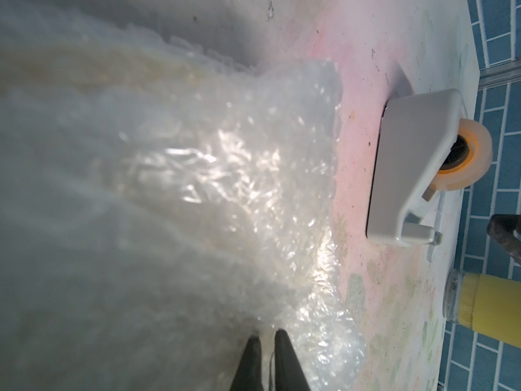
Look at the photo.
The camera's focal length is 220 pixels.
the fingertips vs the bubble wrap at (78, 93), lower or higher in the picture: lower
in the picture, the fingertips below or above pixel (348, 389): above
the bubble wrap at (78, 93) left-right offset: left 5.1 centimetres
